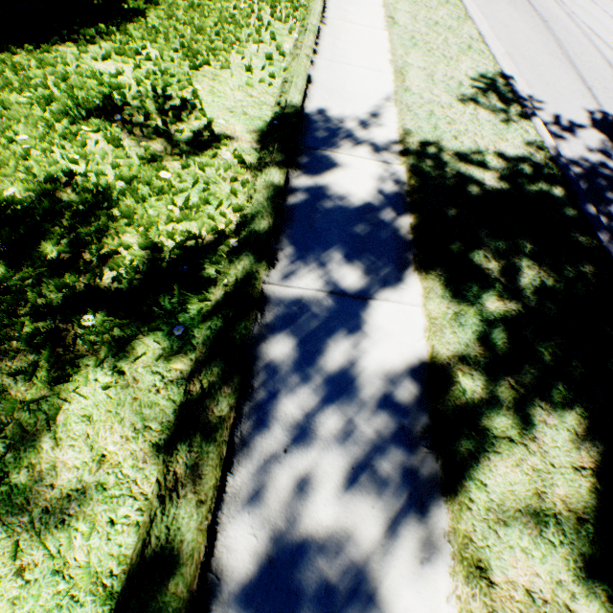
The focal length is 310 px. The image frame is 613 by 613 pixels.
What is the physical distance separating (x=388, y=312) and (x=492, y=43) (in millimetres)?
7446

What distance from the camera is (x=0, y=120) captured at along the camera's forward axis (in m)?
2.79

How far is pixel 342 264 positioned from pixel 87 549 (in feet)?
7.06

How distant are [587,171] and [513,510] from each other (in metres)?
4.42

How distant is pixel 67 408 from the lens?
1.68m

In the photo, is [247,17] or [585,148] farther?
[247,17]

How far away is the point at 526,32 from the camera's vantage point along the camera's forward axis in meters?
7.00

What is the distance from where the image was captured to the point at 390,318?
2.17 meters

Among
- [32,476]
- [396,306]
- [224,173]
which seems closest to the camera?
[32,476]

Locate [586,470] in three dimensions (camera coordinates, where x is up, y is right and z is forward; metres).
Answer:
(-0.96, 1.64, 1.79)

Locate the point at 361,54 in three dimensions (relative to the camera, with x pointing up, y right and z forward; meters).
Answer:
(3.85, 0.84, 4.68)

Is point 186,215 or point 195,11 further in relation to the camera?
point 195,11

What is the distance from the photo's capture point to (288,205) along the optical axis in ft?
8.70

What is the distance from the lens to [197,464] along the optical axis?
1.54 metres

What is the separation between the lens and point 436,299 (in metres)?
2.32

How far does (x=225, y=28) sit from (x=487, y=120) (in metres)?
4.03

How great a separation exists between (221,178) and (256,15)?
4376mm

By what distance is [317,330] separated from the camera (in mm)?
2041

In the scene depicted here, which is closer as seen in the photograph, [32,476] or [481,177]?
[32,476]

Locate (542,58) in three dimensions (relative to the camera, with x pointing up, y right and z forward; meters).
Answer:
(4.95, 4.72, 6.13)

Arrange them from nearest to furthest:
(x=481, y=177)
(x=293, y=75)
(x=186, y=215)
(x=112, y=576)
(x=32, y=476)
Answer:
(x=112, y=576) < (x=32, y=476) < (x=186, y=215) < (x=481, y=177) < (x=293, y=75)

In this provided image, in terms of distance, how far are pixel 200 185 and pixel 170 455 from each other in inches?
87.5

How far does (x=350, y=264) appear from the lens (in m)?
2.39
